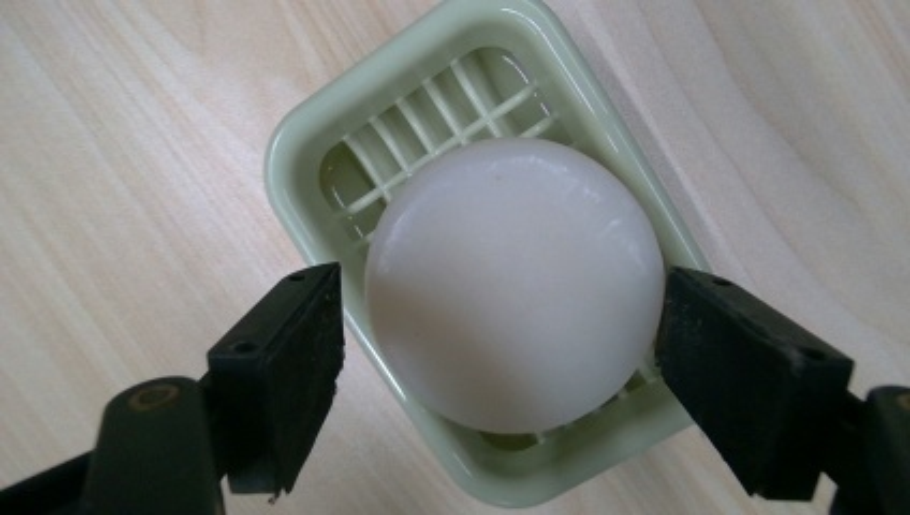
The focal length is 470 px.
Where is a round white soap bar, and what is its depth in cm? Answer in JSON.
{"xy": [516, 265], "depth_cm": 9.6}
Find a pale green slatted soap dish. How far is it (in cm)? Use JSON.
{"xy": [481, 76], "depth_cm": 12.8}
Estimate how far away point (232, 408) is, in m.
0.065
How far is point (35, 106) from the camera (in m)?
0.156
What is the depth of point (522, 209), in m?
0.095
